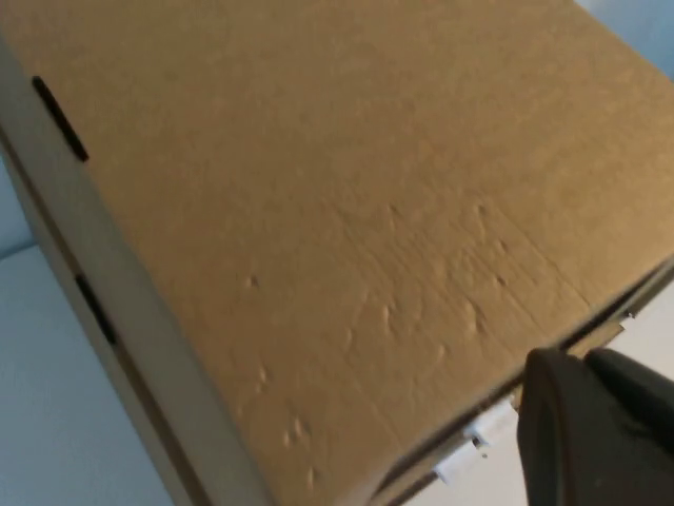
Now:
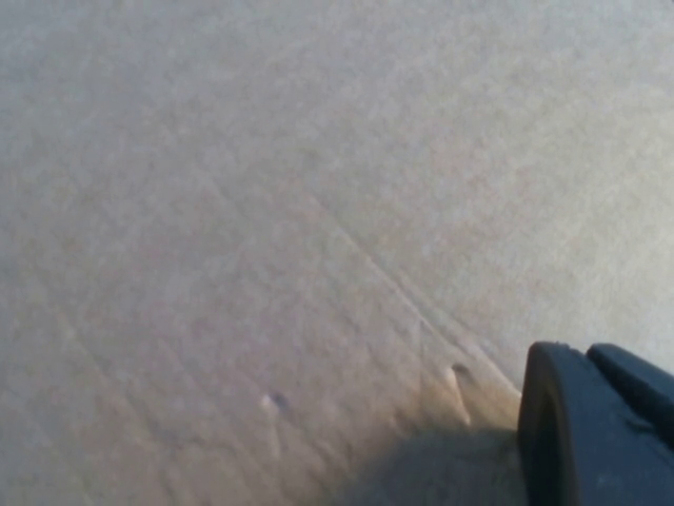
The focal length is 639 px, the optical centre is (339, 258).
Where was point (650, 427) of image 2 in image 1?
on the gripper
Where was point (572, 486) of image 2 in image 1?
on the gripper
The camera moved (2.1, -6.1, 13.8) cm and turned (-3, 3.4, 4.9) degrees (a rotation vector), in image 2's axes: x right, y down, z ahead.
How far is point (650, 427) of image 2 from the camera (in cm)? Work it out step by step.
In image 1: it moves with the camera, so can't triangulate
Estimated depth ≈ 8.8 cm
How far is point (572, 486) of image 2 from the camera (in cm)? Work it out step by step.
In image 1: it moves with the camera, so can't triangulate
Estimated depth ≈ 7.4 cm
